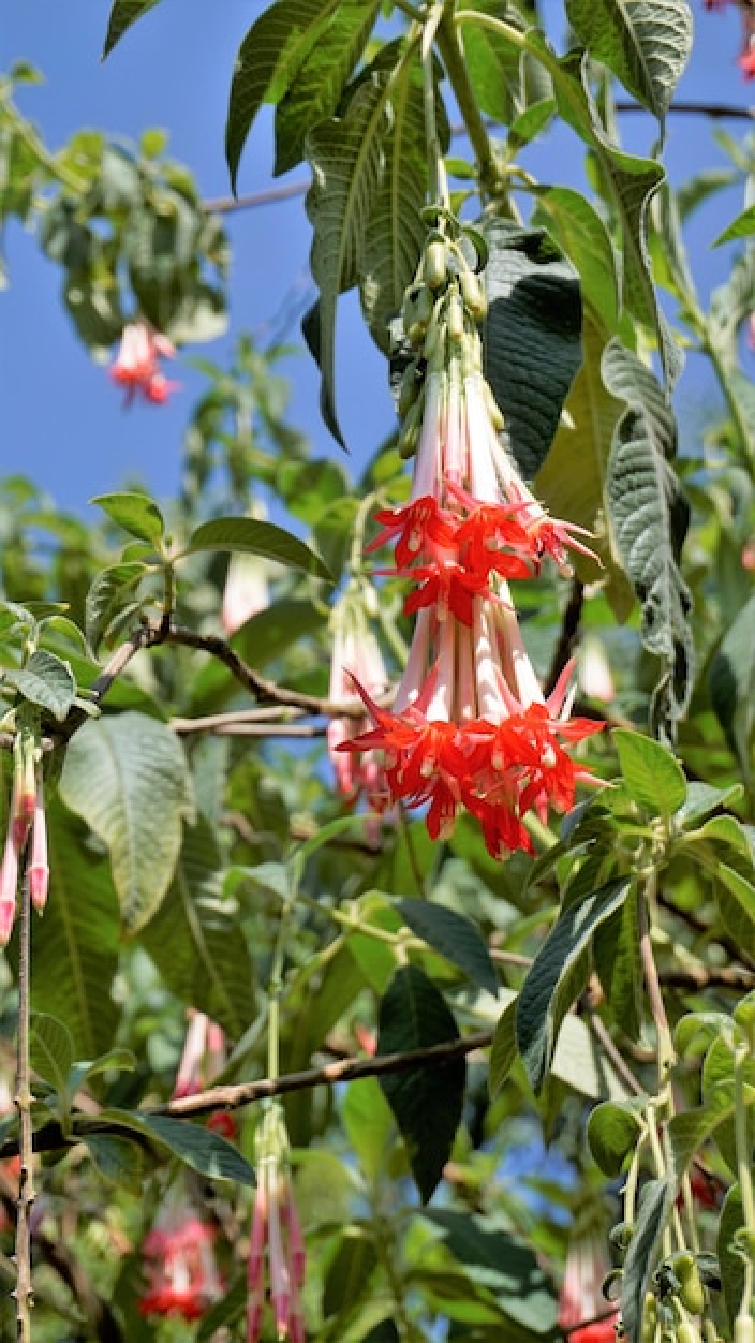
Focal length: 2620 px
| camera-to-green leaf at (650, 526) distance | 622 mm. |
